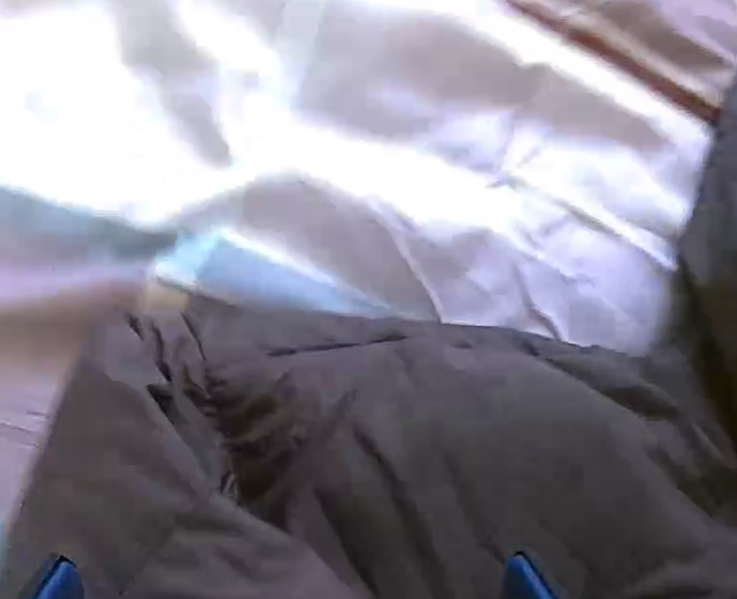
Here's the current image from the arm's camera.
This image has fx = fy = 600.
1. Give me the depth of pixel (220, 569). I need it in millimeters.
Roughly 133 mm
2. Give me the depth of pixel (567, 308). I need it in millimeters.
Roughly 176 mm
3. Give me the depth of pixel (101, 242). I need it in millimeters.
Roughly 177 mm
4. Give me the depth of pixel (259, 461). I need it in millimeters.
Roughly 146 mm
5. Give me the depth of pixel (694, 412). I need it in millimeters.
Roughly 157 mm
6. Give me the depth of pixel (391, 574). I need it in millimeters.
Roughly 136 mm
